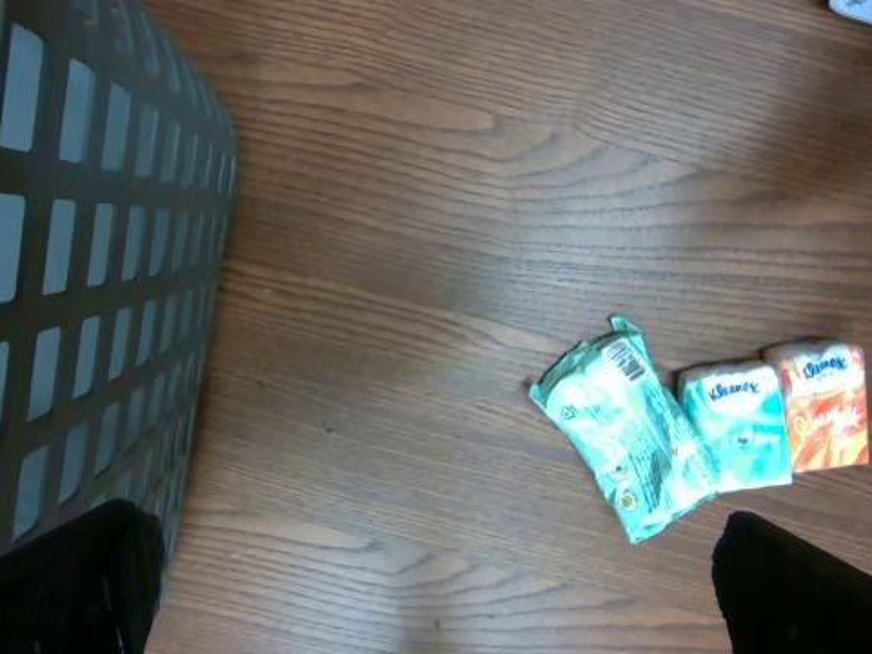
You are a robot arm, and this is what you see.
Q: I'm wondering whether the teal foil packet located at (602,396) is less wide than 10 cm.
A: yes
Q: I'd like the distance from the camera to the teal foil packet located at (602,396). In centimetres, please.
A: ~35.7 cm
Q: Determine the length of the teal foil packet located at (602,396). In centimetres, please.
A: ~11.6 cm
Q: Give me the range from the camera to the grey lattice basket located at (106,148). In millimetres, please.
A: ~175 mm
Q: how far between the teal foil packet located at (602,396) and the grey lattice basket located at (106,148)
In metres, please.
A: ~0.287 m
